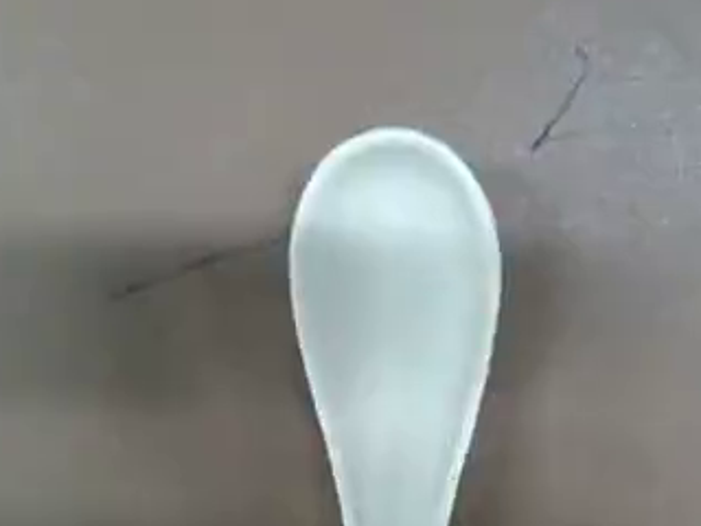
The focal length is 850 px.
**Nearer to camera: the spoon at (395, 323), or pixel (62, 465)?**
The spoon at (395, 323)

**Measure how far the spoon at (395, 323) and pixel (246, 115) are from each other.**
5.0 cm

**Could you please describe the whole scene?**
A pale, spoon-shaped object with a rounded end and a raised rim extends up from the bottom edge of the photo. Behind it is a plain, brownish-grey surface with a few dark lines and soft shadows. The image is somewhat blurry.

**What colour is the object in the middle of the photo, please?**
White with a pale greenish tint

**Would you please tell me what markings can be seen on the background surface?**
There are thin, dark, irregular lines that look like cracks or scratches.

